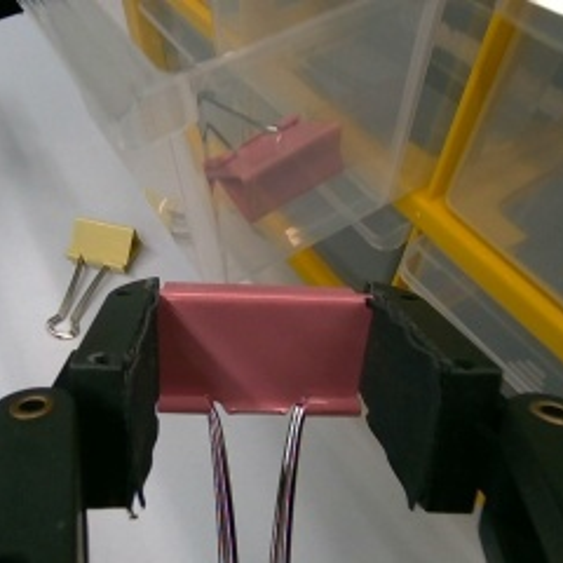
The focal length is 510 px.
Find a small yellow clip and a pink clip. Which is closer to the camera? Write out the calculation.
Small yellow clip: at (106, 245), depth ~ 31.3 cm
Pink clip: at (289, 158), depth ~ 13.2 cm
Compare the depths: 13.2 < 31.3
Closer: pink clip
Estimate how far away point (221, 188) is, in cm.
12.9
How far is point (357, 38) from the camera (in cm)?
11.2
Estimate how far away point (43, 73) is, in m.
0.454
